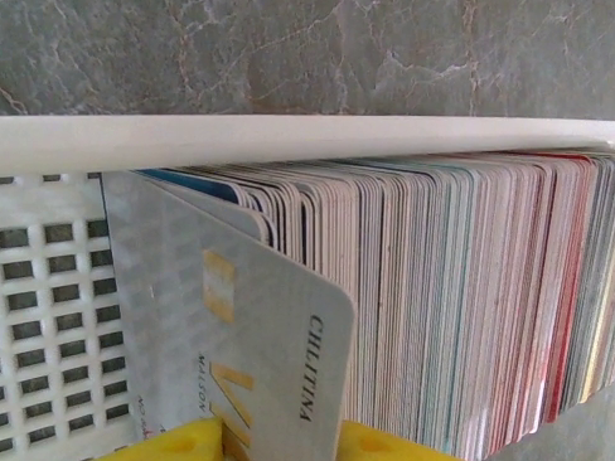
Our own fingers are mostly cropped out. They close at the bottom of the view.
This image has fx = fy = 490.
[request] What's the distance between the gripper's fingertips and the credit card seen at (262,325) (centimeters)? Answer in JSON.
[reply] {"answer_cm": 3.3}
